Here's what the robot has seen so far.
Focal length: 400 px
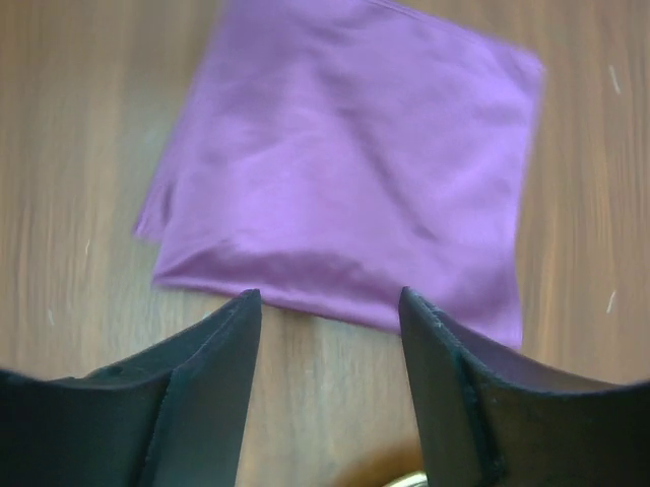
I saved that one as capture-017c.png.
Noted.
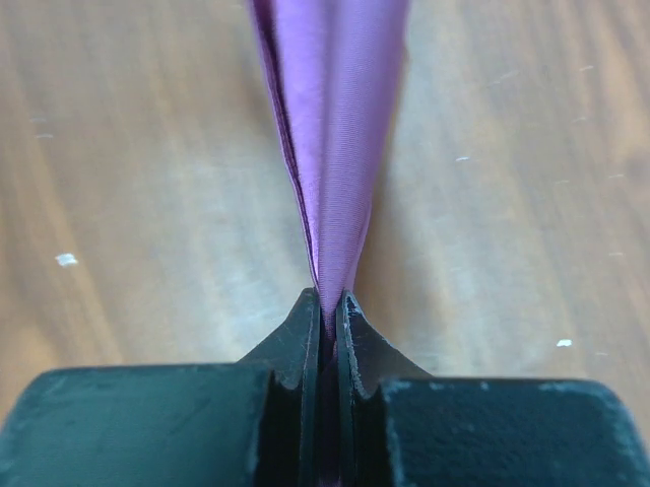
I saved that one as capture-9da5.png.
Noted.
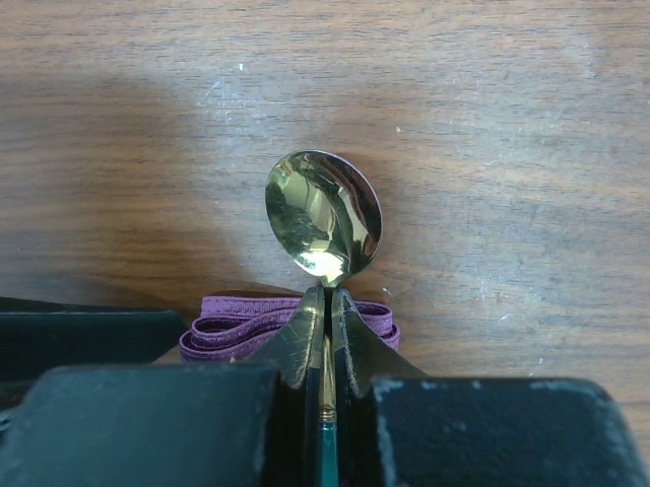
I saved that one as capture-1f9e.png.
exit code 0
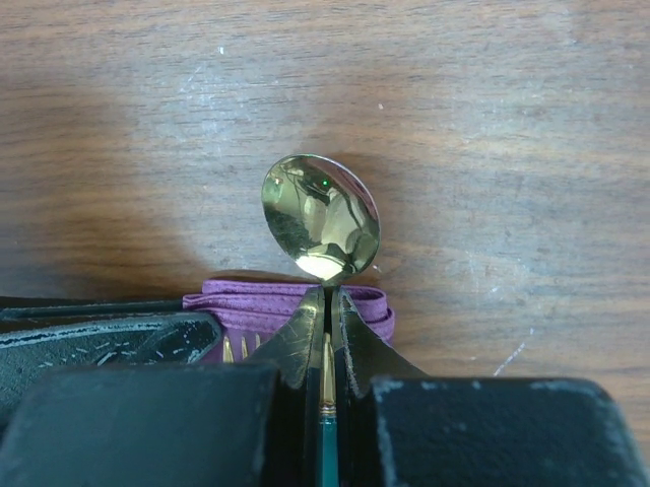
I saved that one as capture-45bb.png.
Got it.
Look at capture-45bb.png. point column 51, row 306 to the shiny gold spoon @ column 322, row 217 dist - 9.6 cm
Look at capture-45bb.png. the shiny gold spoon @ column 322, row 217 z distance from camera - 12.2 cm
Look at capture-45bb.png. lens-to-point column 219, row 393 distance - 3.3 cm
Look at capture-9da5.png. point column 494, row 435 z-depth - 3.0 cm
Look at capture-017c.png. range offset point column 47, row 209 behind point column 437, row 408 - 15.5 cm
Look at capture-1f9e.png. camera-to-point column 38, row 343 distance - 12.4 cm
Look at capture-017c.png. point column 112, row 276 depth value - 25.7 cm
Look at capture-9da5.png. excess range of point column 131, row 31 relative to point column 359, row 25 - 3.0 cm
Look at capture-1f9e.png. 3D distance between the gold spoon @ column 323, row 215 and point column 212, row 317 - 6.3 cm
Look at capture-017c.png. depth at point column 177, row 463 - 7.2 cm
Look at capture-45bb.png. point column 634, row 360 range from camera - 15.5 cm
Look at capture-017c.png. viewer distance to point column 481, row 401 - 6.9 cm
